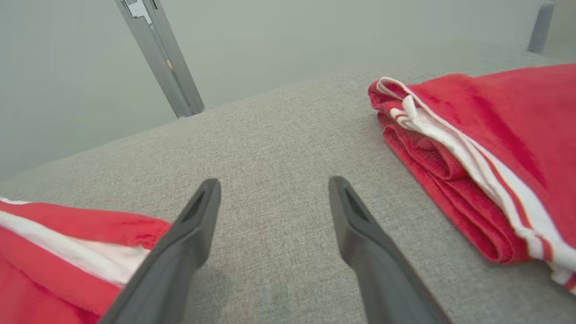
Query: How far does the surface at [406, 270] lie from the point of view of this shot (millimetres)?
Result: About 71 millimetres
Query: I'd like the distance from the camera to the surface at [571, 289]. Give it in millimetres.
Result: About 119 millimetres
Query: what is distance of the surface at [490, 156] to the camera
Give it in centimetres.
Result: About 15.8 centimetres
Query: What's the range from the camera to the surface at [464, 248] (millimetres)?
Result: About 147 millimetres
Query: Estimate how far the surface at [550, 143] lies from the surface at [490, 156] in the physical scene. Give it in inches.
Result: About 1.5 inches
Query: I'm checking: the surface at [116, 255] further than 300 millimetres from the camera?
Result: No
